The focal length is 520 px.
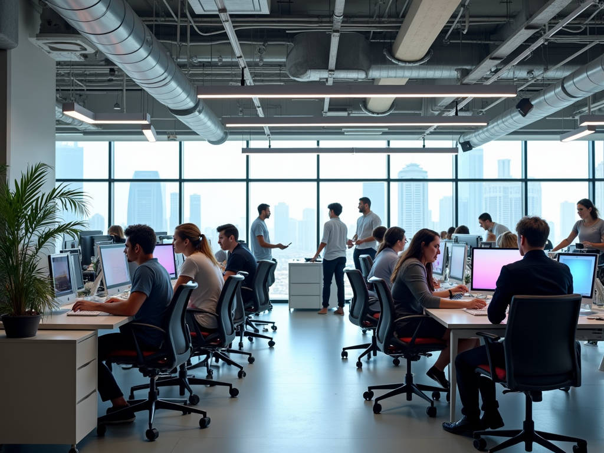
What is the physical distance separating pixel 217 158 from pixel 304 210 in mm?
2077

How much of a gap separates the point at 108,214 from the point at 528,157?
877cm

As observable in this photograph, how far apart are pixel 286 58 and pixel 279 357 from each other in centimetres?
359

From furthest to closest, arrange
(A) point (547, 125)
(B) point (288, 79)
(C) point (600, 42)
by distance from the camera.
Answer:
(A) point (547, 125), (B) point (288, 79), (C) point (600, 42)

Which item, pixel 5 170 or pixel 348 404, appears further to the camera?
pixel 5 170

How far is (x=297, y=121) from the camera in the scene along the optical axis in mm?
7105

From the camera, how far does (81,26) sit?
3.80m

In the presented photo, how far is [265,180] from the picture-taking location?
10.6 metres

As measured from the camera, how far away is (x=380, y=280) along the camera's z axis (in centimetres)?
384

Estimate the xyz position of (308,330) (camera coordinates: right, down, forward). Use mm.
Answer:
(84, 1404, 7102)

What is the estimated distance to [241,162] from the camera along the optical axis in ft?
34.9

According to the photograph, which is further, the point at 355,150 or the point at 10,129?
the point at 355,150

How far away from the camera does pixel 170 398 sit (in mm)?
4211

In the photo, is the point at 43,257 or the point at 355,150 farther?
the point at 355,150

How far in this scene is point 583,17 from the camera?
20.2 feet

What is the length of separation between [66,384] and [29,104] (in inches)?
141

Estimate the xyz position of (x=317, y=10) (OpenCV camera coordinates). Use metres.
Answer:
(0.20, -2.78, 6.74)

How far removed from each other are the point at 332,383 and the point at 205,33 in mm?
4330

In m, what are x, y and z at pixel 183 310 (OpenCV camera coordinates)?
(-0.82, 0.58, 3.60)

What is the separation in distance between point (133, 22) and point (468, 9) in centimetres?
356

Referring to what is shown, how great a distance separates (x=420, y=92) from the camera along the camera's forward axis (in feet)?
17.3

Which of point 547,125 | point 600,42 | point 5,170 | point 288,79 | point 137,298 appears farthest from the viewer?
point 547,125

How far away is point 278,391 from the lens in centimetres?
438
